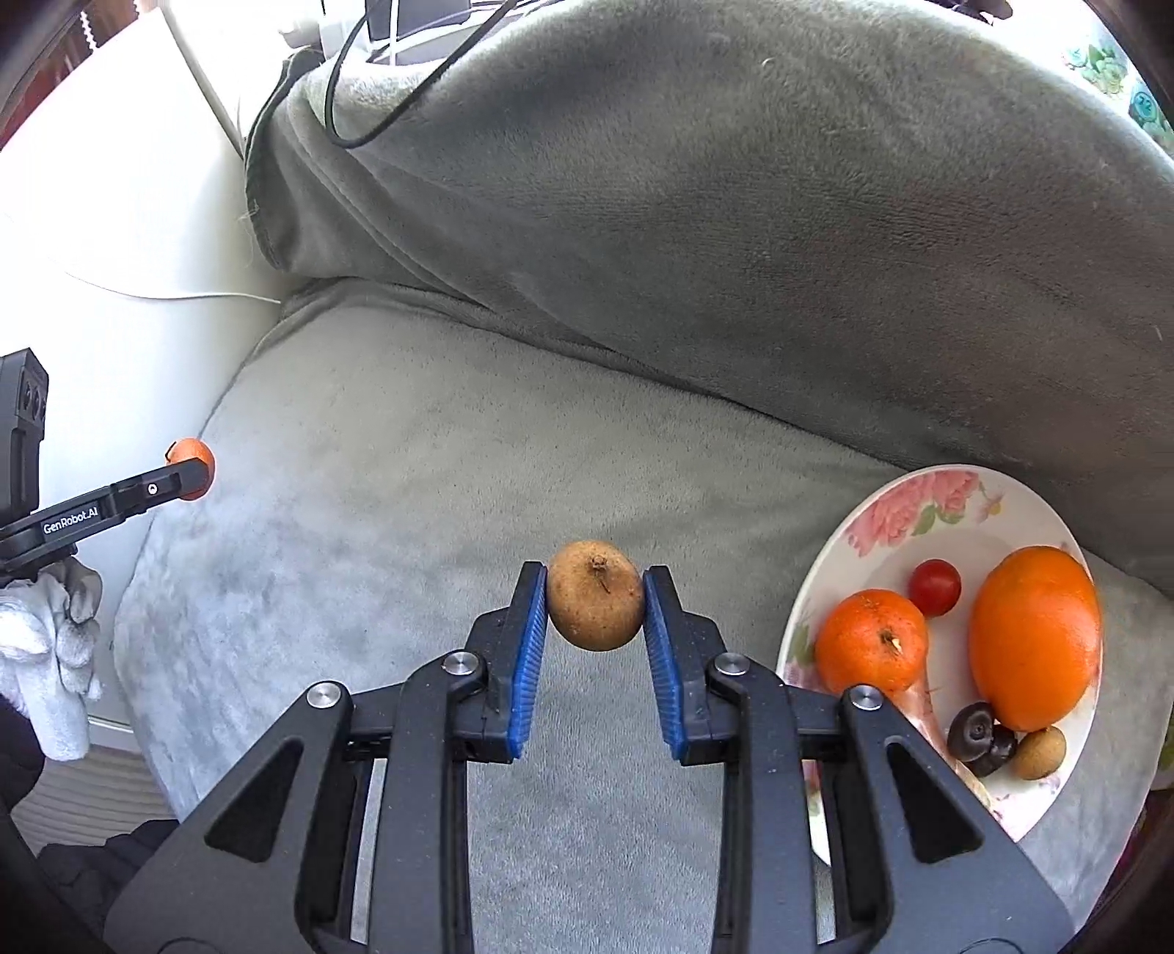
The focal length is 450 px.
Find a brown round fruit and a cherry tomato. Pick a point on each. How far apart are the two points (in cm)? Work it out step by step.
Brown round fruit: pixel (593, 584), depth ≈ 10.3 cm
Cherry tomato: pixel (935, 584), depth ≈ 13.7 cm
Difference in the image plane ≈ 14.0 cm
Depth difference = 13.7 - 10.3 = 3.4 cm
Distance = √(difference in the image plane² + depth difference²) = √(14.0² + 3.4²) = 14.4 cm
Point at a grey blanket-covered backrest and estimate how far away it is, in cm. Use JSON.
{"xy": [850, 220], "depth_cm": 10.1}
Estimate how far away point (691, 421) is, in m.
0.22
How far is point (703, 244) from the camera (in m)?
0.14
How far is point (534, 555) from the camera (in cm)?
20.3
